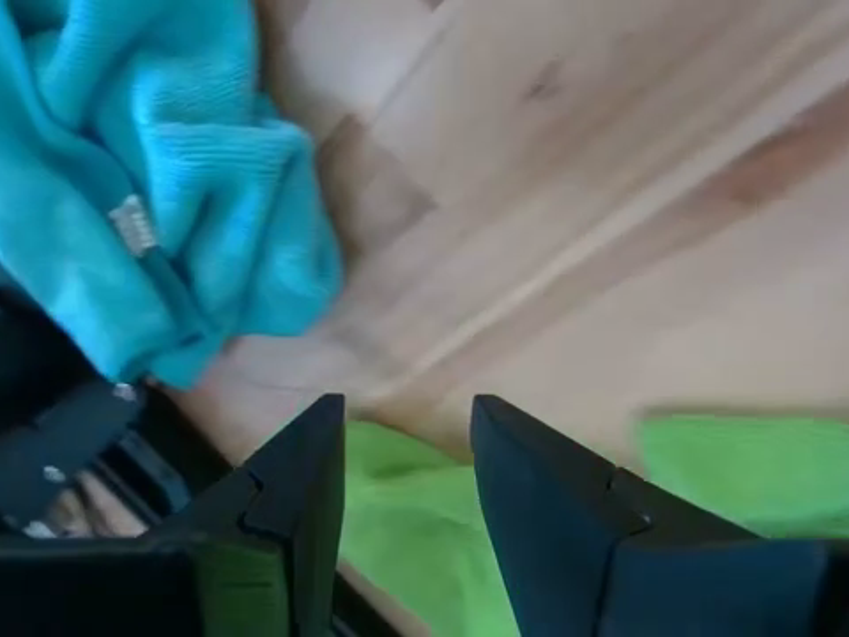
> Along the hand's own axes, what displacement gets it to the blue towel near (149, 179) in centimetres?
8.3 to the left, then 3.5 up, then 9.9 forward
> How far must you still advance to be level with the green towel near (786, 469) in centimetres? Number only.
5.8
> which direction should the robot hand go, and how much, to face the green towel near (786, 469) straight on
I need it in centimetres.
12.4 to the right, then 5.0 down
